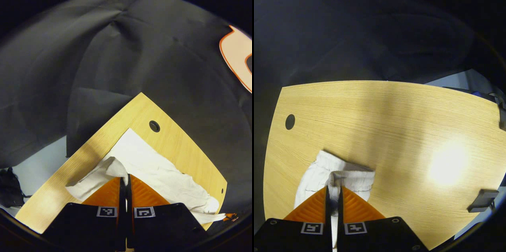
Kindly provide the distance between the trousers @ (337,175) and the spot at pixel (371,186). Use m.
0.089

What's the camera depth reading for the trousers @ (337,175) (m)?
0.143

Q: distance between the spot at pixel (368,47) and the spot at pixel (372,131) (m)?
0.458

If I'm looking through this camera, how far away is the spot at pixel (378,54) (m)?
0.527

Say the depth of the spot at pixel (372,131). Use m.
0.247

